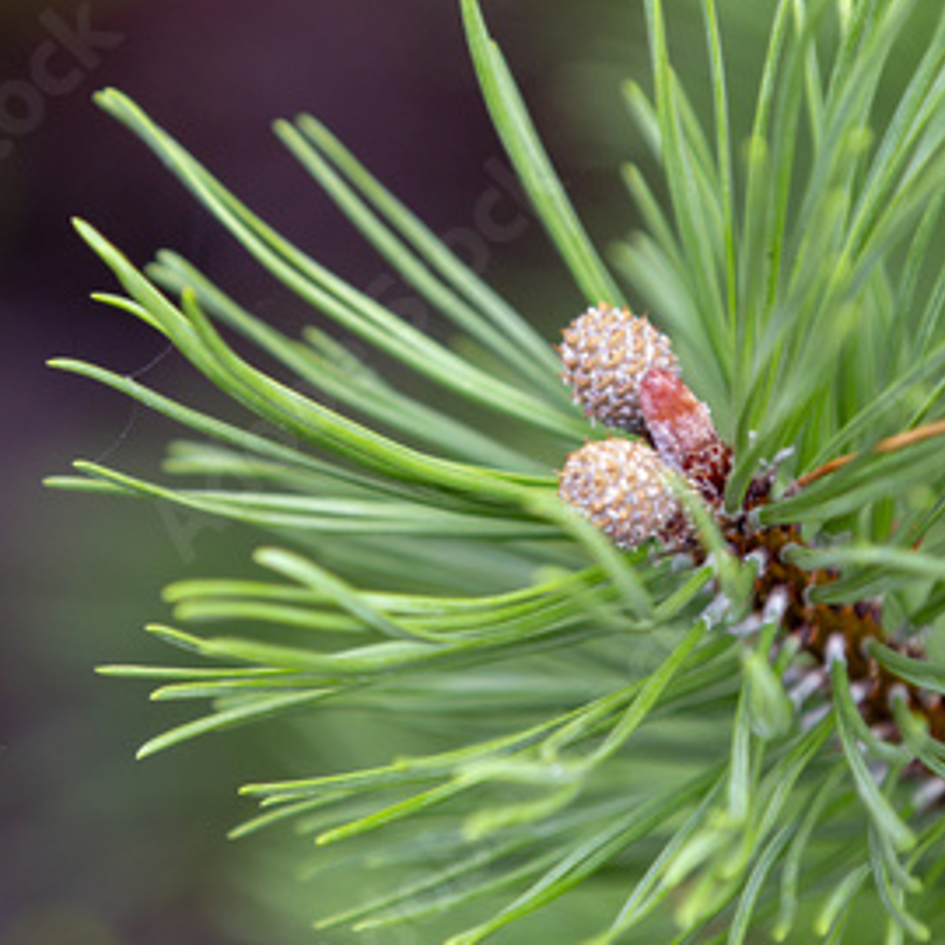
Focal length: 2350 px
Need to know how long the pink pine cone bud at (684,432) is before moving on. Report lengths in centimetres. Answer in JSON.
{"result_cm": 1}

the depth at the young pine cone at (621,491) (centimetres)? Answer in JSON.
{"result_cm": 17}

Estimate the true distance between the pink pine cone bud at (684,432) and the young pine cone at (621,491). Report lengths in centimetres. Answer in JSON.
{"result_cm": 1}

